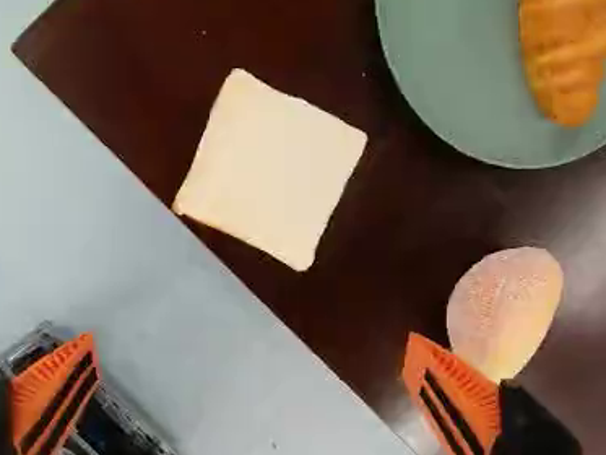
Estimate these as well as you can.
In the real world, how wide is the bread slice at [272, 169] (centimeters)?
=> around 10.9 centimeters
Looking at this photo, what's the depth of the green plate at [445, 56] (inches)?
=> around 11.6 inches
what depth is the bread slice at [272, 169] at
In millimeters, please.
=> around 281 millimeters
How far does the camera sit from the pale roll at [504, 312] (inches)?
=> around 10.9 inches
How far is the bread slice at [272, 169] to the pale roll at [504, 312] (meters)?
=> around 0.198 meters
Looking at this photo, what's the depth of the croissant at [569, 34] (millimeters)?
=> around 268 millimeters
